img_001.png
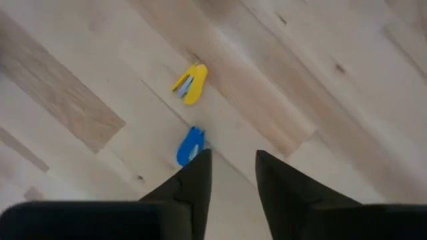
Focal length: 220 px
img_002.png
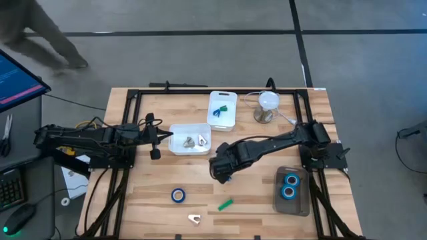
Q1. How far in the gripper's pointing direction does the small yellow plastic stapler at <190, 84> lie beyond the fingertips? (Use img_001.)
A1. Close to 10.7 cm.

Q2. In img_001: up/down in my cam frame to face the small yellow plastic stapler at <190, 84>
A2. Up from the camera's view.

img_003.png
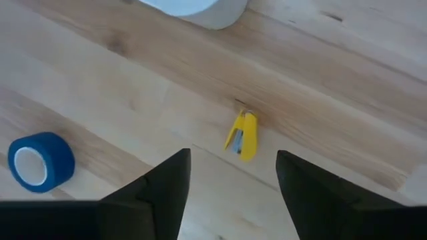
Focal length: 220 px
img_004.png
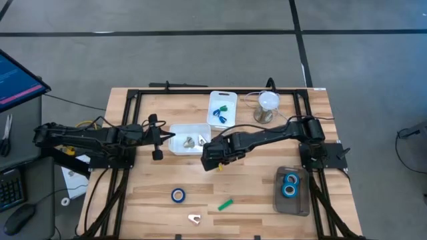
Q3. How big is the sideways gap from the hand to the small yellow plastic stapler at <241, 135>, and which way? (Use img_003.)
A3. 1.1 cm right, approximately.

